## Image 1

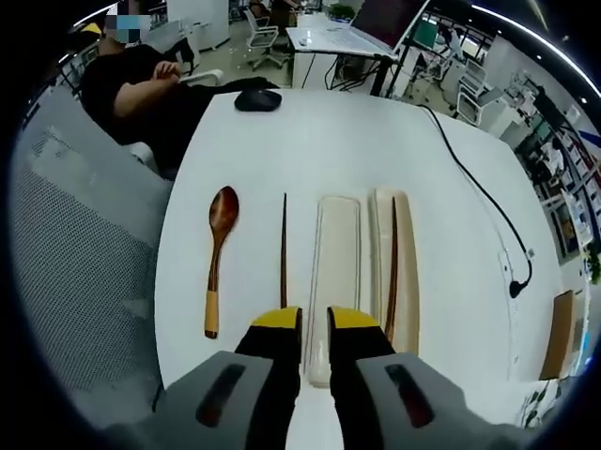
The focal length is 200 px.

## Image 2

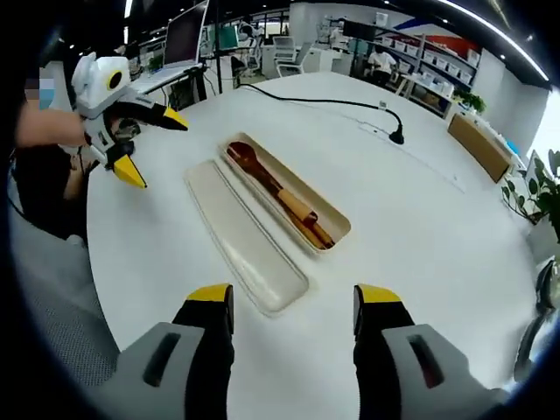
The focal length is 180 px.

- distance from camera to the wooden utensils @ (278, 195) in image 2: 21 cm
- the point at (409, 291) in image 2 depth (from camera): 16 cm
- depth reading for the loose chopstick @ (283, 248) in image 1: 22 cm
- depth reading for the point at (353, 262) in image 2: 18 cm
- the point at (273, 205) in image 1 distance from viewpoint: 25 cm
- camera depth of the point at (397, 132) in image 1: 36 cm
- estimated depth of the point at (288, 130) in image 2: 34 cm
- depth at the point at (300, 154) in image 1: 30 cm
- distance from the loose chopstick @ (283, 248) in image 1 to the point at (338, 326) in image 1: 15 cm
